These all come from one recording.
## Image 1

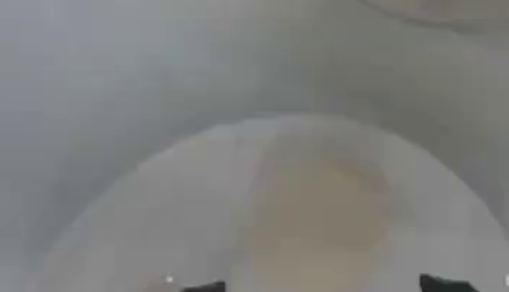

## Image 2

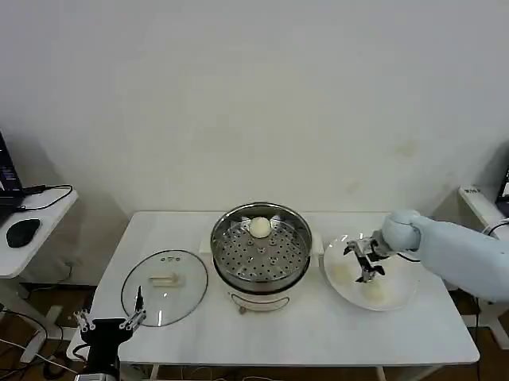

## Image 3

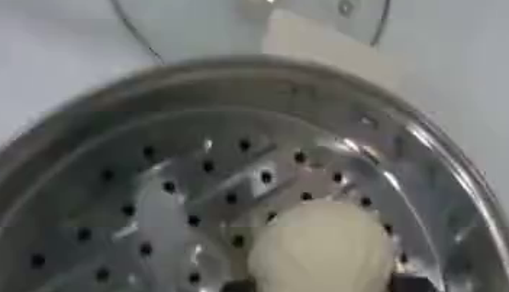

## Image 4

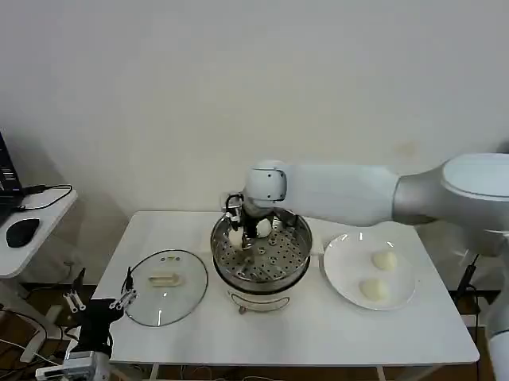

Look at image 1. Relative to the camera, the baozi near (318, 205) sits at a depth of 0.27 meters.
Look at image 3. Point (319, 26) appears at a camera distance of 0.25 meters.
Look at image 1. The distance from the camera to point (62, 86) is 0.26 meters.
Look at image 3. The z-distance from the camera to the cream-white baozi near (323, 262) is 0.19 meters.
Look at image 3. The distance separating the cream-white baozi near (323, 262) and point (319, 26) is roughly 0.12 meters.
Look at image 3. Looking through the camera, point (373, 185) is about 0.29 meters away.
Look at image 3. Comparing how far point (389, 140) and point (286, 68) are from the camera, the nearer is point (286, 68).
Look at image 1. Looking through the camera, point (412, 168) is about 0.28 meters away.
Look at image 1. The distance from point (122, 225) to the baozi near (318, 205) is 0.11 meters.
